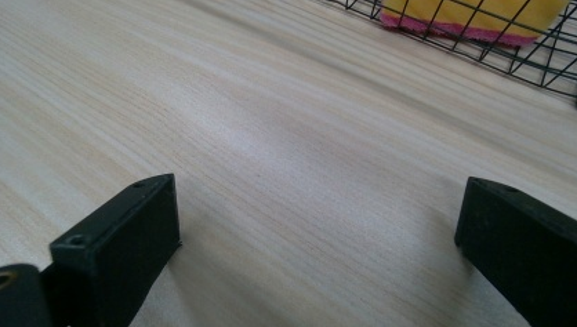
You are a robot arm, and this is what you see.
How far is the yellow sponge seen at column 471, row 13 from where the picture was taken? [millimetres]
Around 128 millimetres.
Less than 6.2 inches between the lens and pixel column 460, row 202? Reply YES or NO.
YES
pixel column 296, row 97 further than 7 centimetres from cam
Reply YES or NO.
YES
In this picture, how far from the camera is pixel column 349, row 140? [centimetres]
11.4 centimetres from the camera.
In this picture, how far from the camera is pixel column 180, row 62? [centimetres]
It's roughly 13.4 centimetres from the lens.
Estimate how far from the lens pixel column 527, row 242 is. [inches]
About 2.5 inches.
